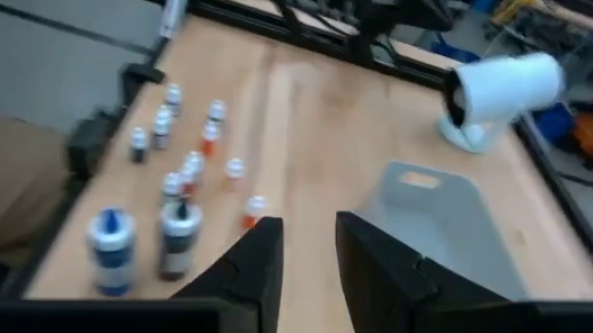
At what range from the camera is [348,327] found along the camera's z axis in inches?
15.20

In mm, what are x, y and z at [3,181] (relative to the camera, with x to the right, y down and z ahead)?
(-492, 26, 580)

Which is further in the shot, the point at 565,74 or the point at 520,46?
the point at 520,46

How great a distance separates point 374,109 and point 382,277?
0.633 meters

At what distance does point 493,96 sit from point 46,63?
1.757 metres

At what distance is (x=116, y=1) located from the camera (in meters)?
2.054

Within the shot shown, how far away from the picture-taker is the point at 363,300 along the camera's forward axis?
0.278 feet

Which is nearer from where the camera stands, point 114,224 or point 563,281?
point 114,224

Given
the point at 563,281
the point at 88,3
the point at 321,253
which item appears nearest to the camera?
the point at 321,253

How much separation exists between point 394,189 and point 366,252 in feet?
1.391

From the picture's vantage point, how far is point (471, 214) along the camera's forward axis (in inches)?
19.02

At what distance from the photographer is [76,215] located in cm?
36.3

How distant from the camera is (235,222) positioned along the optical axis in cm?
42.4

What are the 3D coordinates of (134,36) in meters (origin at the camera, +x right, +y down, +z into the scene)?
(-0.865, -0.695, 1.885)

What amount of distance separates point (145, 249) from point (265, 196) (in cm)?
15.8

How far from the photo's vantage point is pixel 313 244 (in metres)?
0.440

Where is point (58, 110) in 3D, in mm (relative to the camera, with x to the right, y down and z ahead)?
(-966, -226, 1410)

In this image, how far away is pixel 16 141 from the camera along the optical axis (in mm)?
632

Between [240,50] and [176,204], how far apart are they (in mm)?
446

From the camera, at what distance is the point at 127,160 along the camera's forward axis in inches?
16.89

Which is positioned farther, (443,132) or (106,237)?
(443,132)

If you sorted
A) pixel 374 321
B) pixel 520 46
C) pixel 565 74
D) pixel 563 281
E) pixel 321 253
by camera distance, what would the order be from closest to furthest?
pixel 374 321
pixel 321 253
pixel 563 281
pixel 565 74
pixel 520 46

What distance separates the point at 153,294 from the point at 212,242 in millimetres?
81
